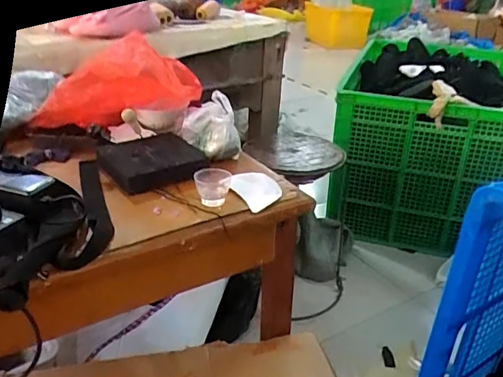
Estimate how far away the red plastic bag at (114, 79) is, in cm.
94.7
